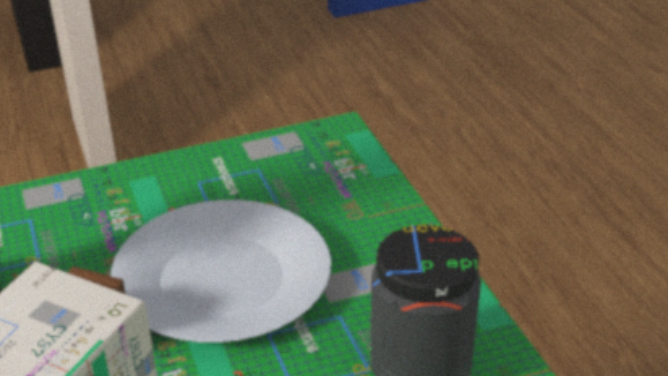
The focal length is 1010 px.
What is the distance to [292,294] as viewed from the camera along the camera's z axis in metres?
0.74

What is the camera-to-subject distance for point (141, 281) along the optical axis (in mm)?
748

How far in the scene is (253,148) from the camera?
91.3 cm

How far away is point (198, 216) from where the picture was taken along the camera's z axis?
81.0 centimetres

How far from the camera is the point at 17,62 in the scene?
9.006 ft

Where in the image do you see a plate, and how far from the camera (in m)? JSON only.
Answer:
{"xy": [224, 269], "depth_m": 0.769}

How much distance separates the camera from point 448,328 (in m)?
0.62

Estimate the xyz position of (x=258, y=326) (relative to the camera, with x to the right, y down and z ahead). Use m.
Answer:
(-0.053, 0.097, 0.704)

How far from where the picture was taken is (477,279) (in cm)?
63.8

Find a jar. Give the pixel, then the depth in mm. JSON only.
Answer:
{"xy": [423, 311], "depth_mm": 616}

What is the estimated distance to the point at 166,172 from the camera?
883 mm
